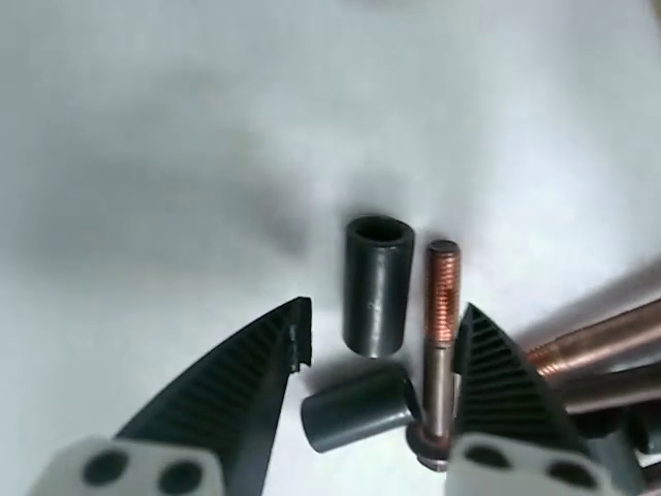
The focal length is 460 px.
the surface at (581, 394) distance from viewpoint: 14.2 centimeters.
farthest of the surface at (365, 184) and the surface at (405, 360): The surface at (405, 360).
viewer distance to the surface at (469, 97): 11.2 centimeters.
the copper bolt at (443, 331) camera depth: 13.5 centimeters.
